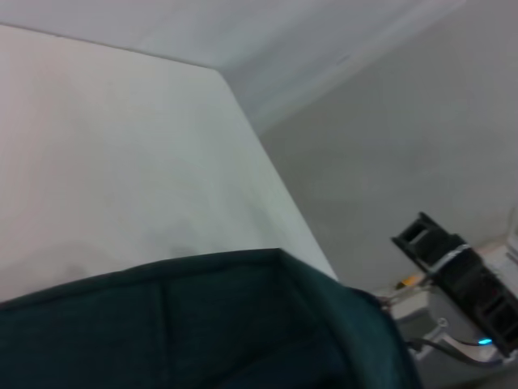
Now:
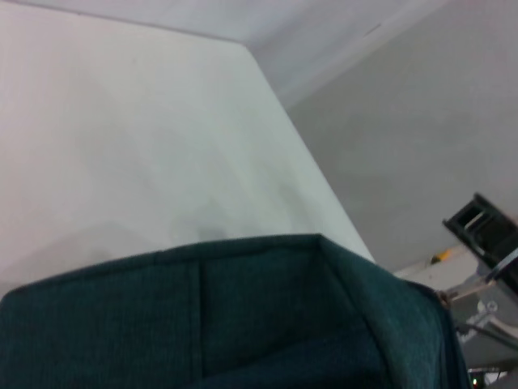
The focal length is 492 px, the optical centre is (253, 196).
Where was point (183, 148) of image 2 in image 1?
[155, 168]
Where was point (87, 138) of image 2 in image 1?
[61, 154]
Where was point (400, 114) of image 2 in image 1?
[367, 142]
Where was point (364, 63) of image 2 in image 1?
[334, 92]
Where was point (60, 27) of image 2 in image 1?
[38, 47]
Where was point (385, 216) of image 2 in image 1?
[353, 241]
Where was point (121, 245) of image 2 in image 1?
[91, 260]
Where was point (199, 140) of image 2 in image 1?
[171, 160]
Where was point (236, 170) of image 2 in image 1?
[207, 191]
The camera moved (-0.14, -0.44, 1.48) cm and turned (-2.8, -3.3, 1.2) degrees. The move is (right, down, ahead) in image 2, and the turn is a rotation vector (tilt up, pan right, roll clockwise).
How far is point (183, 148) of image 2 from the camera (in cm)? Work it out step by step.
Same point in image 1: (155, 168)
Lens distortion: small
With the camera's turn undone = (155, 168) rotated by (2.8, 3.3, -1.2) degrees = (183, 146)
Shift in y = 146 - 148 = -2 px, too small to triangulate
Depth ~ 48.9 cm
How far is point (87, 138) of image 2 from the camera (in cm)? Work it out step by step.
Same point in image 1: (61, 154)
Lens distortion: small
With the camera's turn undone = (61, 154) rotated by (2.8, 3.3, -1.2) degrees = (91, 134)
Shift in x = 91 - 87 = 4 px, too small to triangulate
Depth ~ 38.3 cm
